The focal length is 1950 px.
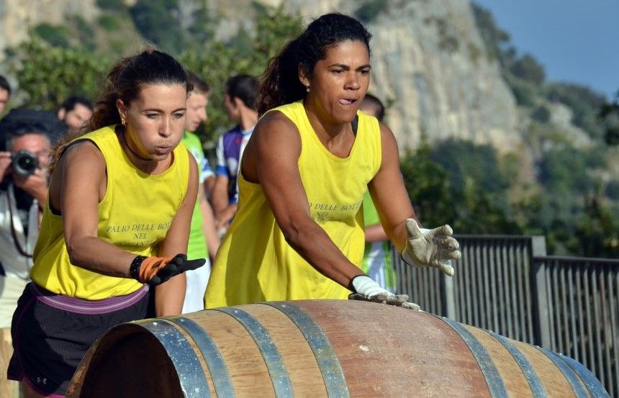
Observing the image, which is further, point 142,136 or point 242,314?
point 142,136

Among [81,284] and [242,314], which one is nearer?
[242,314]

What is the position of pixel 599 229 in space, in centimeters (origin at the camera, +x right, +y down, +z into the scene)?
(314, 34, 2116)

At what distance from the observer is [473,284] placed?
43.2 feet

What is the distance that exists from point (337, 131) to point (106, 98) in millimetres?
866

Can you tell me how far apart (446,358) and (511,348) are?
0.39 m

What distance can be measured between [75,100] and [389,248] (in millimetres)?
2562

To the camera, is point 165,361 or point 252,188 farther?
point 252,188

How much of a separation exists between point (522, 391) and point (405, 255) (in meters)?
1.43

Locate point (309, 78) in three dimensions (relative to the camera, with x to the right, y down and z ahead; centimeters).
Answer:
(0, -45, 725)

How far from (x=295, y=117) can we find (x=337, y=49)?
30cm

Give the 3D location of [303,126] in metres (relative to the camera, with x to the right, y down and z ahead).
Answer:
(-0.02, -0.26, 7.04)

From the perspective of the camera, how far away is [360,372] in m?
5.31

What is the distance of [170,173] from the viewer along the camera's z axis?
718cm

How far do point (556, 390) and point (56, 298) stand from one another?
7.10ft

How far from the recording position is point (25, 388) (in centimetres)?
729

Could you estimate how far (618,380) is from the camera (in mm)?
10508

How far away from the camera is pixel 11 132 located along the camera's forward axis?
414 inches

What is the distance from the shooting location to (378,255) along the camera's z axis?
12.8 m

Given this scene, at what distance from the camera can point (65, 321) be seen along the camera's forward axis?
7176 mm

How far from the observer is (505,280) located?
12480 millimetres
